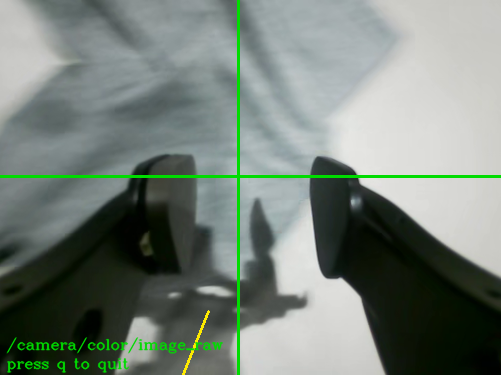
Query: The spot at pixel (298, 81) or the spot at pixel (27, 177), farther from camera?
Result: The spot at pixel (298, 81).
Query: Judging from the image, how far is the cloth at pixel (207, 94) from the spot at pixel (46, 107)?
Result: Around 4.5 inches.
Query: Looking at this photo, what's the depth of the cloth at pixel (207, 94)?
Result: Around 9.0 inches.
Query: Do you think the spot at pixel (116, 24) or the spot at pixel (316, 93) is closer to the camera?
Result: The spot at pixel (116, 24).
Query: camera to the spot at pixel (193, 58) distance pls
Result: Around 8.9 inches.
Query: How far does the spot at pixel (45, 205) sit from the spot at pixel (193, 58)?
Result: Around 6.1 inches.
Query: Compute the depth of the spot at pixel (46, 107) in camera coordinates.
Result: Around 7.9 inches.
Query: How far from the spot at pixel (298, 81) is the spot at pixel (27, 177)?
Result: Around 8.7 inches.
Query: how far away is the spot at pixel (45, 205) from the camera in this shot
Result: Around 7.9 inches.
